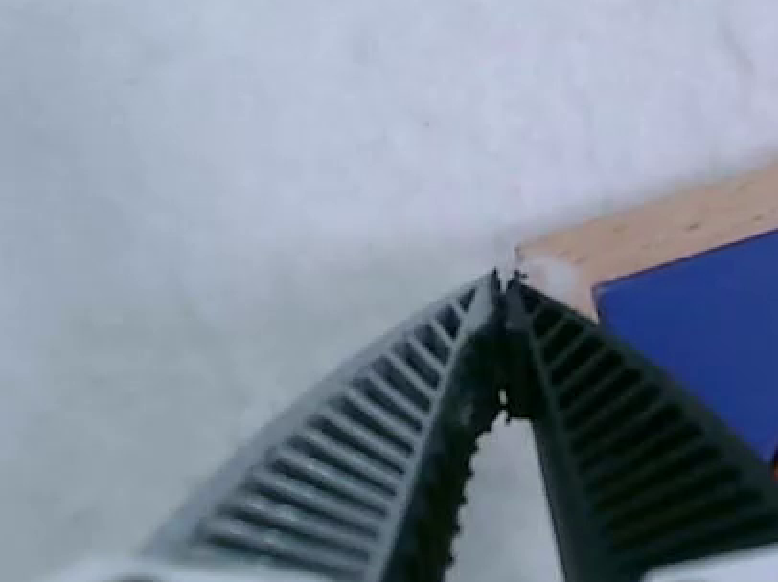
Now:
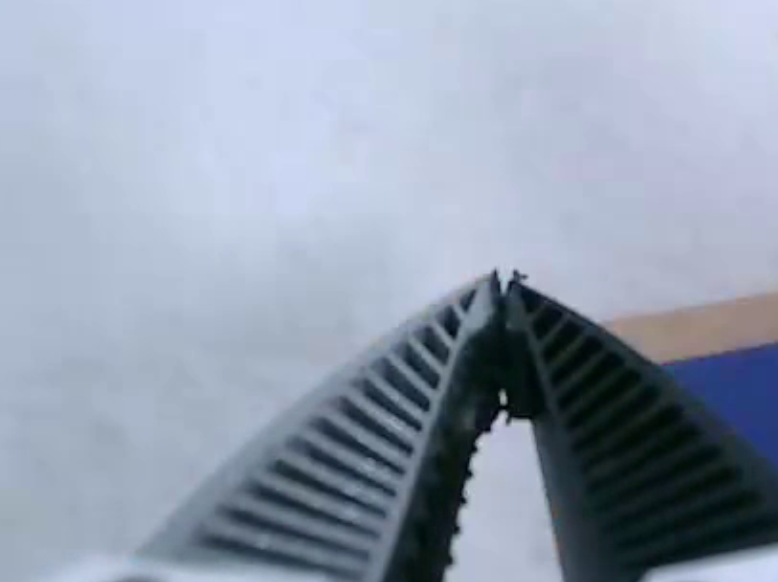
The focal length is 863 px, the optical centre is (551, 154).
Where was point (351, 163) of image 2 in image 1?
[169, 98]
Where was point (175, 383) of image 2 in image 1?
[13, 392]
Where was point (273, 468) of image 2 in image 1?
on the gripper
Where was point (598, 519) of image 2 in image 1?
on the gripper
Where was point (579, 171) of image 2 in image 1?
[445, 62]
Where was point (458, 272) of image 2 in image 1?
[318, 210]
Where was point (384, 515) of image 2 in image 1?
on the gripper
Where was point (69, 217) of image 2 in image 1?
out of view
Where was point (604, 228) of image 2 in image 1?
[484, 128]
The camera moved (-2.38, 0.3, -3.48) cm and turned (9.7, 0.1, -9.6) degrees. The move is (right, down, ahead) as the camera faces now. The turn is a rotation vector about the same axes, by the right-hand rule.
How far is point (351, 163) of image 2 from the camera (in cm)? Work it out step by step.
Same point in image 1: (169, 98)
Lens distortion: small
With the camera's turn undone = (169, 98) rotated by (-9.7, -0.1, 9.6) degrees = (171, 181)
Shift in x = 171 − 351 = -180 px
Pixels from centre = 171 − 551 = -380 px
Depth = (focal length × move right − pixels from centre × move ahead) ÷ shift = (863 × (-2.38) − (-380) × (-3.48)) ÷ (-180) = (-2053.94 − 1322.4) ÷ (-180) = -3376.34 ÷ (-180) = 18.8 cm
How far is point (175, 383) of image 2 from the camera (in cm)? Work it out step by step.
Same point in image 1: (13, 392)
Lens distortion: small
With the camera's turn undone = (13, 392) rotated by (-9.7, -0.1, 9.6) degrees = (-65, 456)
Shift in x = -65 − 175 = -240 px
Pixels from centre = -65 − 551 = -616 px
Depth = (focal length × move right − pixels from centre × move ahead) ÷ shift = (863 × (-2.38) − (-616) × (-3.48)) ÷ (-240) = (-2053.94 − 2143.68) ÷ (-240) = -4197.62 ÷ (-240) = 17.5 cm
